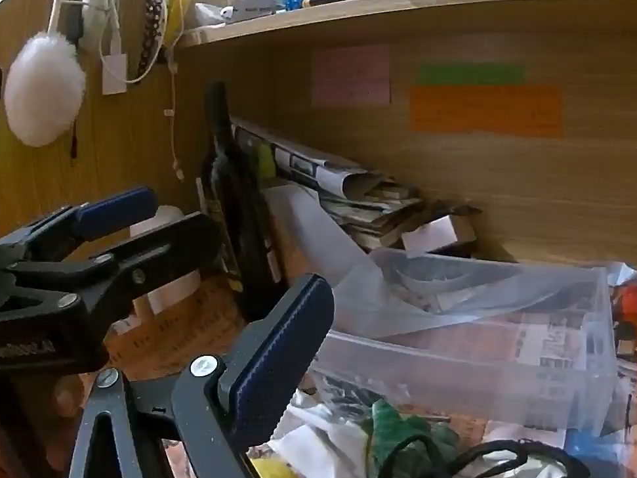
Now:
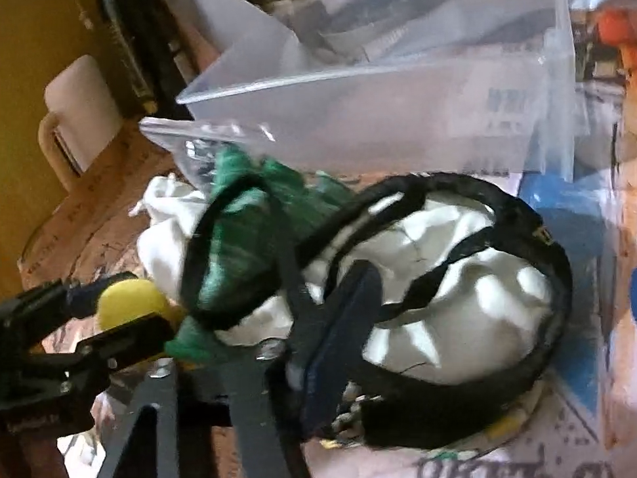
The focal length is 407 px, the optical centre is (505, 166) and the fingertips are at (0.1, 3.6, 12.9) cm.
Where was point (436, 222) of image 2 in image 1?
[527, 467]
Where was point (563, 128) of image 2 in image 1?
[599, 403]
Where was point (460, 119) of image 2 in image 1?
[519, 381]
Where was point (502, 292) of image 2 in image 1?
out of view
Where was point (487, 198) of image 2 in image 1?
[560, 459]
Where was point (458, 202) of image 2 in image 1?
[543, 459]
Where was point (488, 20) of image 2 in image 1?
[537, 290]
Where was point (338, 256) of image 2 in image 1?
out of view
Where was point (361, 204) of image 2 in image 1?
[477, 452]
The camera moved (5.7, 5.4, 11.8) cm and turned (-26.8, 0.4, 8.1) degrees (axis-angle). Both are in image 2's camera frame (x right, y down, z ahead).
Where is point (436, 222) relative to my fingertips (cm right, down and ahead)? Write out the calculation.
Same point in image 1: (527, 467)
Lens distortion: too large to triangulate
Estimated depth ~ 14.7 cm
Right of the camera = (x - centre x) * depth / focal length = (436 - 505) * 14.7 / 407 = -2.5 cm
Down from the camera = (y - centre y) * depth / focal length = (222 - 166) * 14.7 / 407 = 2.0 cm
Offset = (right, down, depth) - fingertips = (-2.5, 2.0, 14.7) - (0.1, 3.6, 12.9) = (-2.6, -1.6, 1.8) cm
Between the fingers? no
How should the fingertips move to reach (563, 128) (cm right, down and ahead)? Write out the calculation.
Same point in image 1: (599, 403)
Lens distortion: too large to triangulate
Estimated depth ~ 20.0 cm
Right of the camera = (x - centre x) * depth / focal length = (563 - 505) * 20.0 / 407 = 2.9 cm
Down from the camera = (y - centre y) * depth / focal length = (128 - 166) * 20.0 / 407 = -1.9 cm
Offset = (right, down, depth) - fingertips = (2.9, -1.9, 20.0) - (0.1, 3.6, 12.9) = (2.8, -5.5, 7.1) cm
Between the fingers? no
